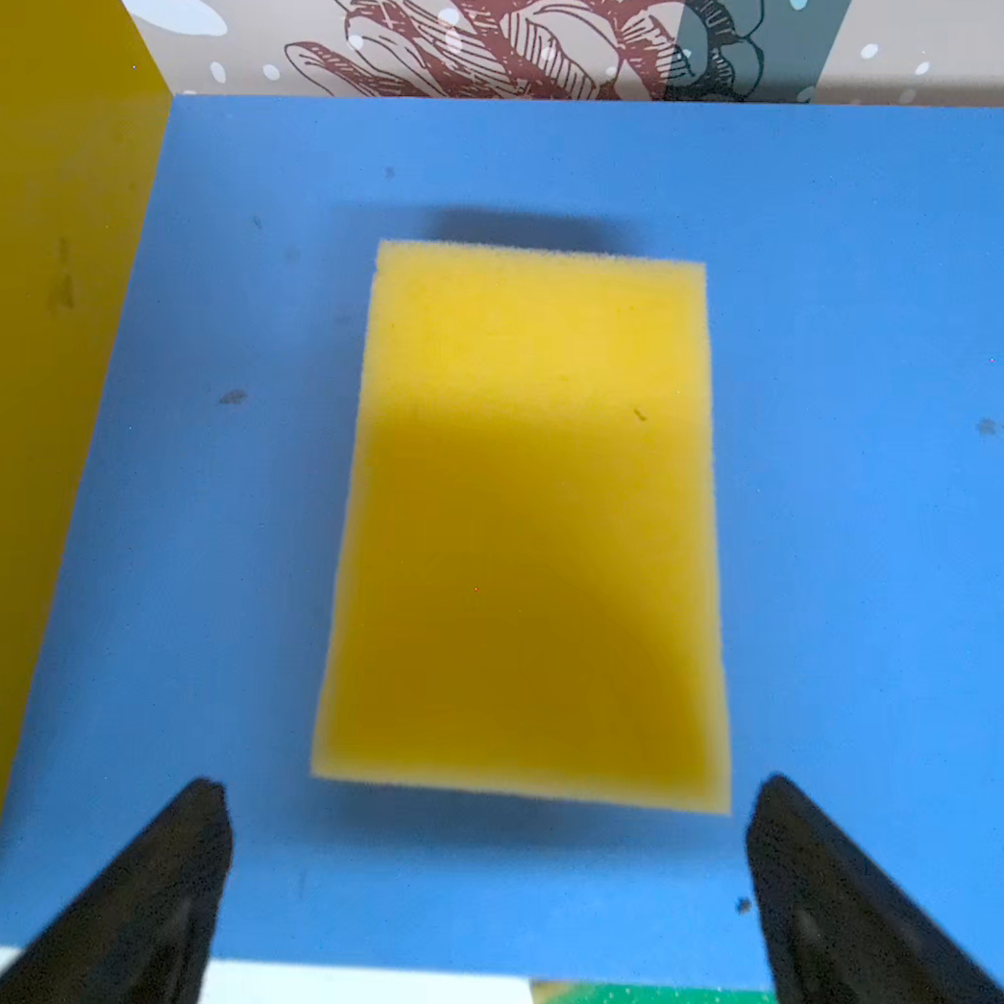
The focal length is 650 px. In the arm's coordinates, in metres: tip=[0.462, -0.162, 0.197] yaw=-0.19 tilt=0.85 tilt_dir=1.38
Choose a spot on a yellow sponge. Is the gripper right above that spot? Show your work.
Yellow sponge: at (522, 656)
Where the gripper would land: (478, 797)
Error right in the picture ≈ 0.008 m
Error up in the picture ≈ 0.021 m
Picture right, in the arm's axes = (cos(yaw), sin(yaw)) = (cos(-0.19), sin(-0.19)) = (0.982, -0.189)
Picture up, in the arm's axes = (-sin(yaw), cos(yaw)) = (0.189, 0.982)
Move = error right * picture right + error up * picture up = 0.008 * (0.982, -0.189) + 0.021 * (0.189, 0.982) = (0.012, 0.019) m
Goal = tip + move = (0.462, -0.162) + (0.012, 0.019) = (0.474, -0.143) m
Length of the move = sqrt(0.012^2 + 0.019^2) = 0.022 m
Lined up (within 0.02 m)? 0.022 >= 0.02, so no
